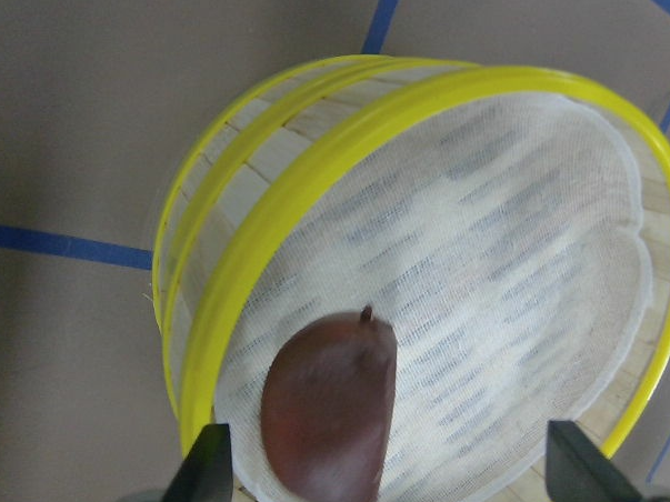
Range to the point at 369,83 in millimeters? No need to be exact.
about 175 millimeters

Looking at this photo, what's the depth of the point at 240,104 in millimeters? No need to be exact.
about 234 millimeters

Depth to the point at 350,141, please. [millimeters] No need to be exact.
about 145 millimeters

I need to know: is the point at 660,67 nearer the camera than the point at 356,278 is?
nope

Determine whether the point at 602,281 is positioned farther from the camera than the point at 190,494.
yep

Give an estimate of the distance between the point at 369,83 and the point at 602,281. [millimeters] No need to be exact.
about 160 millimeters

